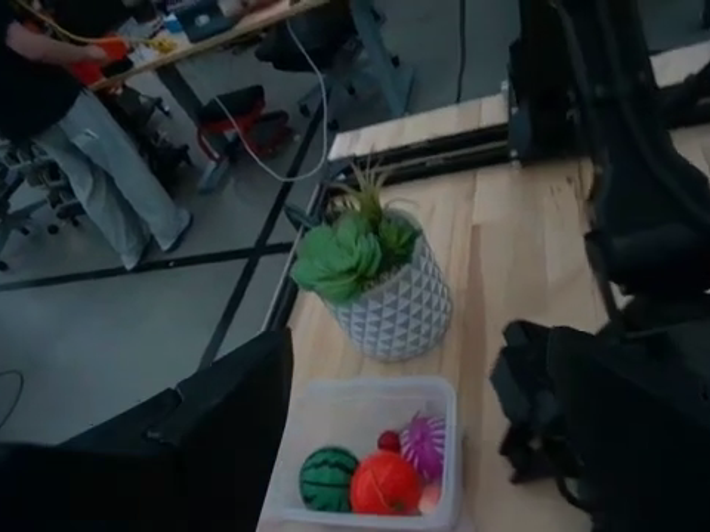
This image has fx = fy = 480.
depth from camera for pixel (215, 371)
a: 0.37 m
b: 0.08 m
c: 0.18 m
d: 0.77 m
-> b
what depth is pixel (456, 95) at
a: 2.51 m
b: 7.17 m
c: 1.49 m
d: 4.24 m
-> a
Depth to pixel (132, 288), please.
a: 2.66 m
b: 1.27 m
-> a
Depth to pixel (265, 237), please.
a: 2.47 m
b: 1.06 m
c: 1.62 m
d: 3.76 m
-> a
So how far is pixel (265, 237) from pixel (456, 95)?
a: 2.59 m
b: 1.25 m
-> b
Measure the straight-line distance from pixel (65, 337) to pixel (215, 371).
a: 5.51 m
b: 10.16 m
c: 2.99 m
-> c
